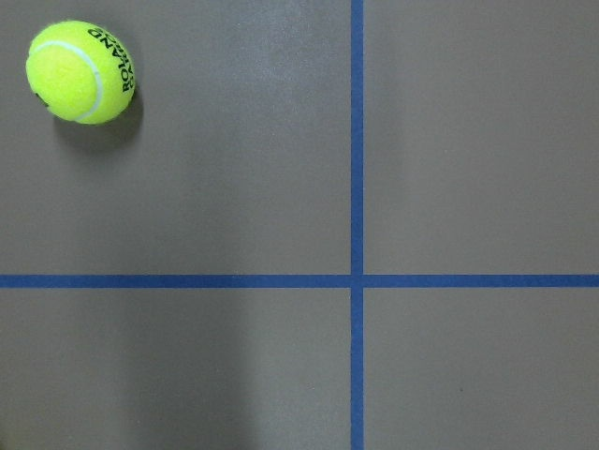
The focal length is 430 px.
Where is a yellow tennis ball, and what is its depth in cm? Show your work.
Location: (80, 67)
Edges: (69, 120), (93, 24)
Span in pixels = sqrt((93 - 69)^2 + (120 - 24)^2) = 99 px
Actual span ≈ 6.6 cm
Depth = focal length * actual span / span in pixels = 430 * 6.6 / 99 = 28.7 cm
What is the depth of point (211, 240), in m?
0.336
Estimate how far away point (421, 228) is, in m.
0.343
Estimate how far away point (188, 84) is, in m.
0.340
